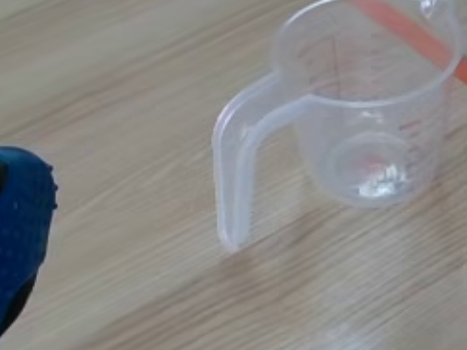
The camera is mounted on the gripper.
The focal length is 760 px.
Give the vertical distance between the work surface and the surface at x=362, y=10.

About 8.1 cm

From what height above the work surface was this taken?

About 30.9 cm

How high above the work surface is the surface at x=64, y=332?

About 0.0 cm

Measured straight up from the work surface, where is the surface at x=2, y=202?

About 24.1 cm

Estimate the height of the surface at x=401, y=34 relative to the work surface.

About 6.9 cm

